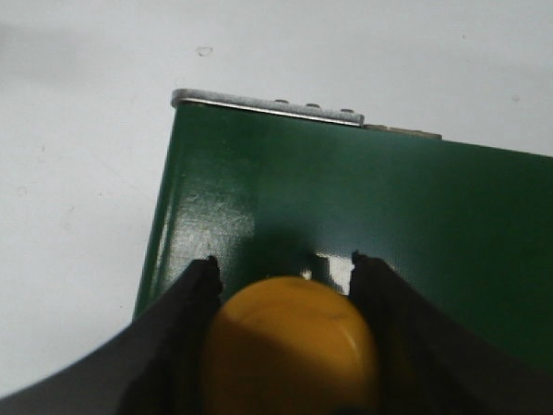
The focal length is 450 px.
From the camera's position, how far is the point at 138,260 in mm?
247

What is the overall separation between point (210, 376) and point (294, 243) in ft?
0.28

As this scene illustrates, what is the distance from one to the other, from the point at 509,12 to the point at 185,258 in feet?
0.78

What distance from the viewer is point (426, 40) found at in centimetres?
26.2

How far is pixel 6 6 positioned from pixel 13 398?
27.3 centimetres

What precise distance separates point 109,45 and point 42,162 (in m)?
0.08

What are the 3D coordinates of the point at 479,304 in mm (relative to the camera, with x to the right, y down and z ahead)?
(79, 37, 178)

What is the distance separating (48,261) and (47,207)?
0.03m

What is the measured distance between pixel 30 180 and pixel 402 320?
0.23 metres

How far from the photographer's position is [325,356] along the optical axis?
99 millimetres

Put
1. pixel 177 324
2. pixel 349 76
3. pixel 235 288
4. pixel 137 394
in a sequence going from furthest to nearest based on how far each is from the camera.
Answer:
1. pixel 349 76
2. pixel 235 288
3. pixel 177 324
4. pixel 137 394

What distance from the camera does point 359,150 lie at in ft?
0.60

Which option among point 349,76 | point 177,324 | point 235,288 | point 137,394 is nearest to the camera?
point 137,394

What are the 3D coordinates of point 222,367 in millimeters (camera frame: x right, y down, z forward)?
(-12, 35, 102)

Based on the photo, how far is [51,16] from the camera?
262 millimetres

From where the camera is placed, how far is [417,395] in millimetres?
83

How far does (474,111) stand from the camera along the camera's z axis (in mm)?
257

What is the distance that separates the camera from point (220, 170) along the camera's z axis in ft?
0.60

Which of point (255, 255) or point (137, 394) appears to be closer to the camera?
point (137, 394)

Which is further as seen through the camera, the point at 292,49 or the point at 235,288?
the point at 292,49

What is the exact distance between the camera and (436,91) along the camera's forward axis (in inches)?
10.19

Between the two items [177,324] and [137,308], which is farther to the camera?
[137,308]

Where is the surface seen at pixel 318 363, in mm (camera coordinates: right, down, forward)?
(9, 33, 98)
